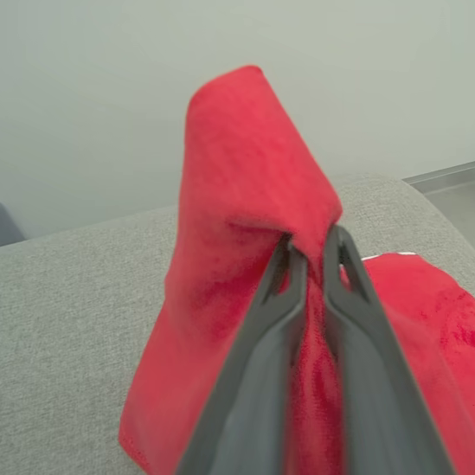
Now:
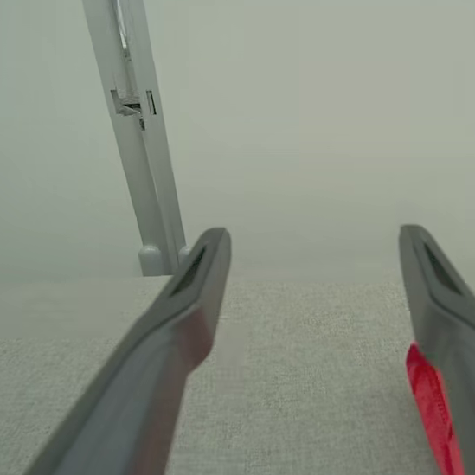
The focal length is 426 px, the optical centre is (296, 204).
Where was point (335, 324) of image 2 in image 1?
[90, 317]
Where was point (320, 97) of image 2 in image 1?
[90, 0]
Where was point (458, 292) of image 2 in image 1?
on the gripper
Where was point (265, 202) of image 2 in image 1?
[59, 136]
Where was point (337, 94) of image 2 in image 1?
out of view
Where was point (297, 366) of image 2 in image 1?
[33, 387]
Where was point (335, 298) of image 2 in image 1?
[98, 279]
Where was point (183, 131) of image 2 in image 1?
out of view
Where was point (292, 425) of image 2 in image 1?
[14, 469]
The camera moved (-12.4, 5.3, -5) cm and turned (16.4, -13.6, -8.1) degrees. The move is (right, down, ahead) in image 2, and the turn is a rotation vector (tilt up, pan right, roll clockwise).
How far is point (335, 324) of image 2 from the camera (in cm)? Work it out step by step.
In image 1: (90, 317)
Lens distortion: small
Without the rotation = (90, 317) rotated by (-16.4, 13.6, 8.1) degrees = (166, 419)
Parallax in x = 166 - 335 = -169 px
Pixels from centre = 166 - 296 = -130 px
Depth = (focal length * move right - pixels from centre * move ahead) / parallax = (426 * (-12.4) - (-130) * (-5)) / (-169) = (-5282.4 - 650) / (-169) = -5932.4 / (-169) = 35.1 cm
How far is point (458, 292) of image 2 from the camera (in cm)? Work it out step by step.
In image 1: it moves with the camera, so can't triangulate
Depth ≈ 8.6 cm
